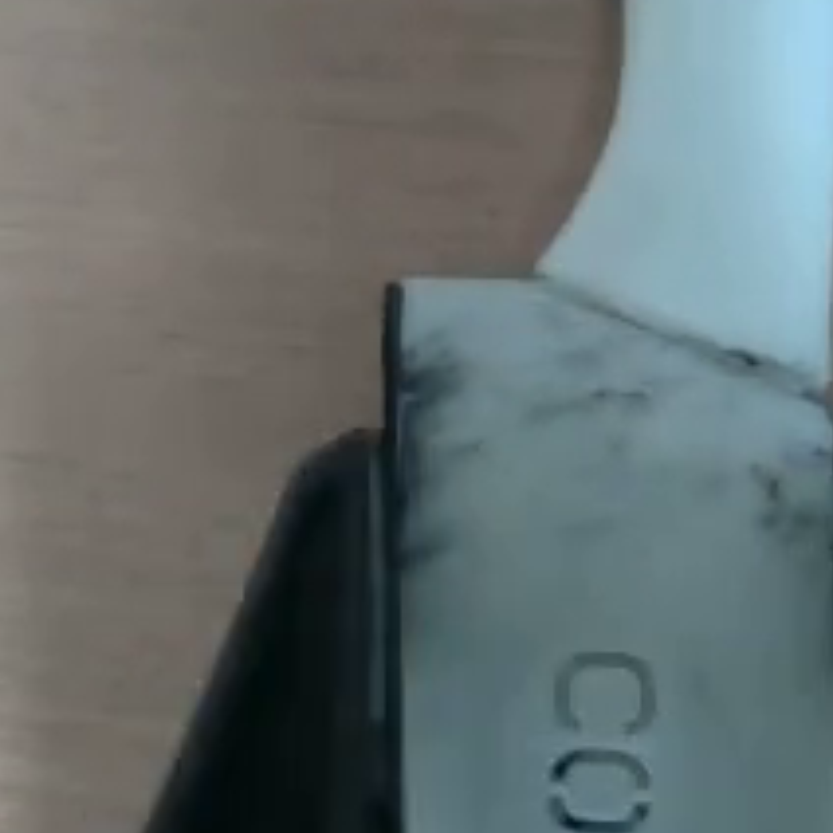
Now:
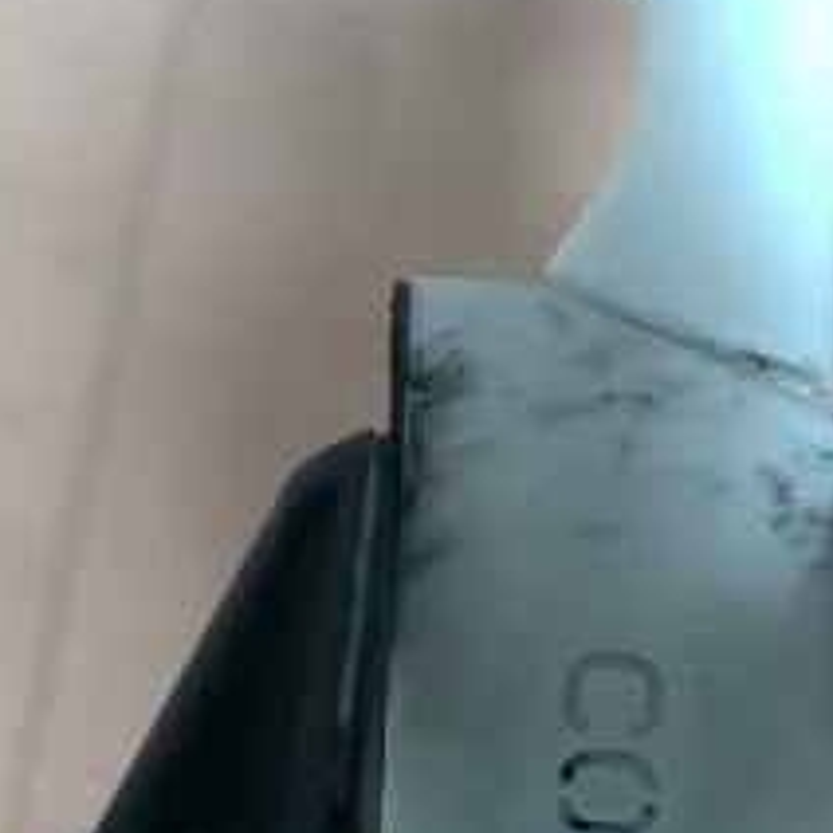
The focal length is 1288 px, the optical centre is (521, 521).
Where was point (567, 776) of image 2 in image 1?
moved
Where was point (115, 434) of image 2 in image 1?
out of view
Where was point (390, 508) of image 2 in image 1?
on the gripper
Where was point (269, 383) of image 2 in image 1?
out of view
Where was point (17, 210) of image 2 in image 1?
out of view
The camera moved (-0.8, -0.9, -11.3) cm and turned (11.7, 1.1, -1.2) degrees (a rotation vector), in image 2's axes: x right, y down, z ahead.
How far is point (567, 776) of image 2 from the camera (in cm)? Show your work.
Match in image 1: it moved, so can't triangulate
Estimated depth ~ 12.5 cm
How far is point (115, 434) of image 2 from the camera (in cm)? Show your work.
Match in image 1: out of view, so can't triangulate
Estimated depth ~ 25.6 cm
